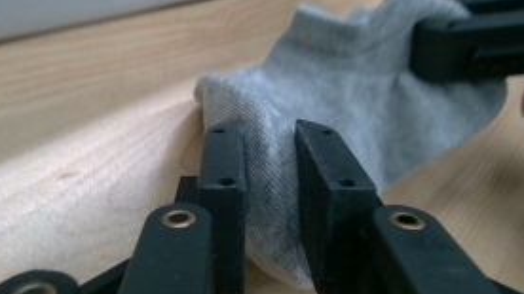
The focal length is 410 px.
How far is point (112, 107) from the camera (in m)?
0.15
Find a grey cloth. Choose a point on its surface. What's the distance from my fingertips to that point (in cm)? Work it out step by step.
Where the fingertips would meet: pixel (263, 160), depth ≈ 11.4 cm
Grey cloth: pixel (333, 80), depth ≈ 15.0 cm
Forward = object depth - fingertip depth = 15.0 - 11.4 = 3.6 cm
Right of the fingertips ≈ 2.9 cm
Down from the fingertips ≈ -2.7 cm
Total distance = √(forward² + right² + down²) = √(3.6² + 2.9² + (-2.7)²) = 5.4 cm
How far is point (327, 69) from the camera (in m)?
0.15
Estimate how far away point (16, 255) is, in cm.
10.5
